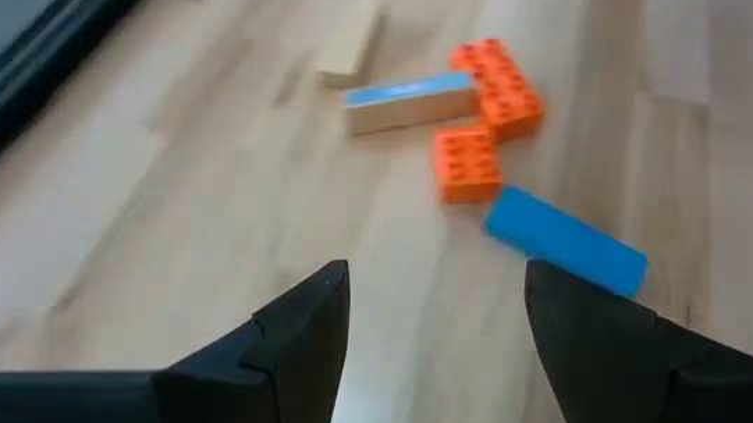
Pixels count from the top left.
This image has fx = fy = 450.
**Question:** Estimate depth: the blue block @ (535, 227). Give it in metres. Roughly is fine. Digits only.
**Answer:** 0.22

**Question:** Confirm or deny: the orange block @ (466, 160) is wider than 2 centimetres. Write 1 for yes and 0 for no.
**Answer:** 1

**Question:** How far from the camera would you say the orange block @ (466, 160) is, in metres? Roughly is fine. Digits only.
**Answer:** 0.24

